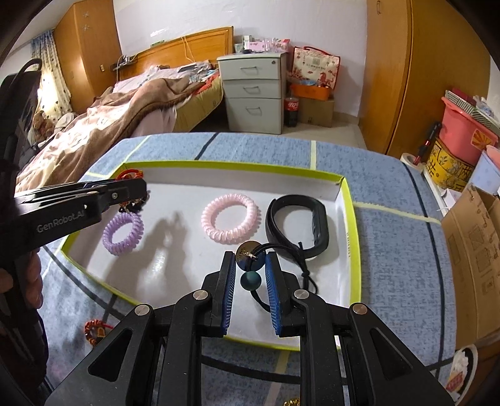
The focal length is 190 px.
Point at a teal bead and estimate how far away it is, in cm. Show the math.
Location: (250, 281)
Edge pixels: (248, 271), (253, 290)
Apparent size = sqrt((253 - 248)^2 + (290 - 271)^2) = 20 px
Real size ≈ 1.2 cm
Distance = focal length * real size / apparent size = 190 * 1.2 / 20 = 11.4 cm
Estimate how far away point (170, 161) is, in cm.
20.4
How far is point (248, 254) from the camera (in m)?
0.12
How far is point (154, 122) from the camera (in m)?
0.65
